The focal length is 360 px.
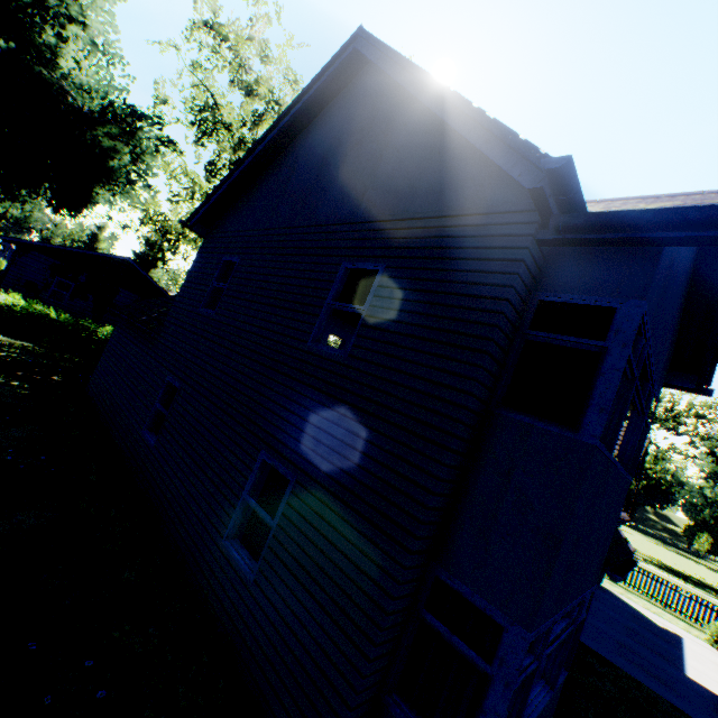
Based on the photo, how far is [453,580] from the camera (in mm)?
3984

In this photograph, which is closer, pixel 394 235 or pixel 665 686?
pixel 394 235

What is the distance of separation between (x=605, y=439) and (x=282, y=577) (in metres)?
4.49

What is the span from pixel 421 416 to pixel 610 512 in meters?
3.74

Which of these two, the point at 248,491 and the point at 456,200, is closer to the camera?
the point at 456,200

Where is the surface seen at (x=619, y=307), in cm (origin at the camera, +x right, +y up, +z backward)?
(280, 55, -386)

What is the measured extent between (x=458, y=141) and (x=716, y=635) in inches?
884

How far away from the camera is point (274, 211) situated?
8773mm

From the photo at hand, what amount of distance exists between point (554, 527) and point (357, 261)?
461cm

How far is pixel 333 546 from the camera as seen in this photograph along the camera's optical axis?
14.7ft

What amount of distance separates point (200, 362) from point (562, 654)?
28.8 ft

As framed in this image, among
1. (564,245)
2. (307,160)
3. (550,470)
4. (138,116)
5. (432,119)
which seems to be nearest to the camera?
(550,470)

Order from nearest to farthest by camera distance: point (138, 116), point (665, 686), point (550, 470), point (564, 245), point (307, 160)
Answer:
point (550, 470) < point (564, 245) < point (307, 160) < point (665, 686) < point (138, 116)

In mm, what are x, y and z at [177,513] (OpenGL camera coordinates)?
(-3527, -3003, -6988)

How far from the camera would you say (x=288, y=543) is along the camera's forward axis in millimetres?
4961

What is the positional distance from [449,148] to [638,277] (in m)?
3.37

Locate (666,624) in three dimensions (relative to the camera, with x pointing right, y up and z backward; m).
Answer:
(13.34, -11.49, -15.55)

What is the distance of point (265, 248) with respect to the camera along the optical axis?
8.41 m

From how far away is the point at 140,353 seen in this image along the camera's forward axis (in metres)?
11.5

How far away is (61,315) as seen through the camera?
2000 centimetres

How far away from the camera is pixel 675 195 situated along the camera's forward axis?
564 centimetres

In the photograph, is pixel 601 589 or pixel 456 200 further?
pixel 601 589

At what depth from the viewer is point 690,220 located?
123 inches
